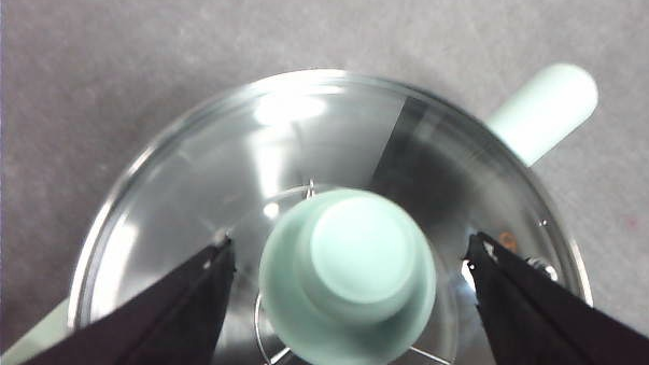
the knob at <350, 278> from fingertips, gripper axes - Left: 0.2 cm, then down: 0.3 cm, then back: 0.8 cm.
